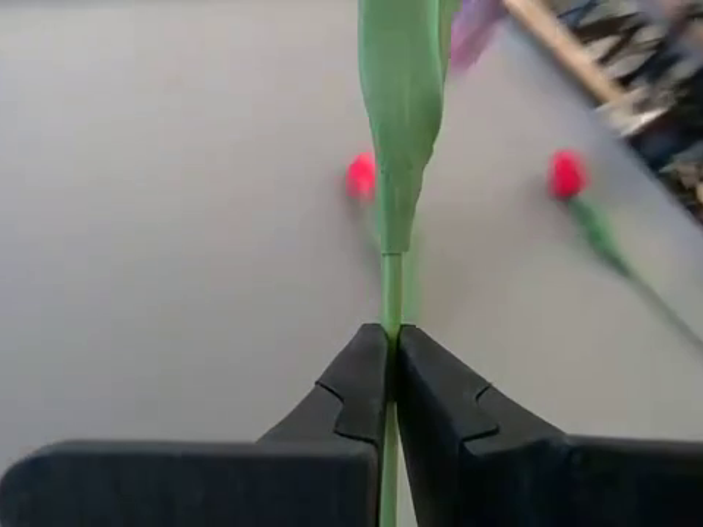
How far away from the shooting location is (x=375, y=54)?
92mm

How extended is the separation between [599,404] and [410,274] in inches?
7.30

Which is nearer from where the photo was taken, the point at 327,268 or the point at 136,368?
the point at 136,368

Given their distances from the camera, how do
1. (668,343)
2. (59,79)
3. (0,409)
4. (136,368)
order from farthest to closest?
1. (668,343)
2. (59,79)
3. (136,368)
4. (0,409)

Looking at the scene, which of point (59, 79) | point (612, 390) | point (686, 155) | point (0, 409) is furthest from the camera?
point (686, 155)

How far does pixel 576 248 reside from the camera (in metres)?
0.465

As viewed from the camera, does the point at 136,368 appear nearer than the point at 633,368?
Yes

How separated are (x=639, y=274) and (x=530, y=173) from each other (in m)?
0.151

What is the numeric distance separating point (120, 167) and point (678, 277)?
1.814ft

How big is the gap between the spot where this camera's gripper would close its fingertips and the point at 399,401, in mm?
20

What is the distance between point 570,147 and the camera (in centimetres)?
55.8

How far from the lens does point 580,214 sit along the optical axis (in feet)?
1.617

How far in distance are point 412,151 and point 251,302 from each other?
21.0 cm

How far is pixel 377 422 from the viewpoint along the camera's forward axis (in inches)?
2.50

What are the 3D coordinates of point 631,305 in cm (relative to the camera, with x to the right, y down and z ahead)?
(27.1, 4.0, 45.7)

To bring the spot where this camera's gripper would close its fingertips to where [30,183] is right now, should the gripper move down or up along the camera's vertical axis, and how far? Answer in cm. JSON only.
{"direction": "up", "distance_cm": 6.4}

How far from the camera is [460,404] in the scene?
6.8 centimetres

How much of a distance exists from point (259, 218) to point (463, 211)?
18.9 cm

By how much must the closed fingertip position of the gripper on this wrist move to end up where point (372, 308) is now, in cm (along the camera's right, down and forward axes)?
(0.5, 1.0, 21.5)

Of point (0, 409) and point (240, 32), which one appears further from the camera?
point (240, 32)

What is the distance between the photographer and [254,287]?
29.1cm

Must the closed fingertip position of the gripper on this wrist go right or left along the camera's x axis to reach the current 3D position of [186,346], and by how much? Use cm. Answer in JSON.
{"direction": "left", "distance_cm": 9.8}

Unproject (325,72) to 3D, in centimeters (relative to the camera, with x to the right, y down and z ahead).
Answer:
(-2.3, -17.3, 42.9)

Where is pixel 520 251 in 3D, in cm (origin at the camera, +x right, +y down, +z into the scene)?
(15.1, -1.1, 42.6)

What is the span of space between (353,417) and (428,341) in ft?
0.110

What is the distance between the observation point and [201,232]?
0.294 meters

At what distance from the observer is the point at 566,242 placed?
18.19 inches
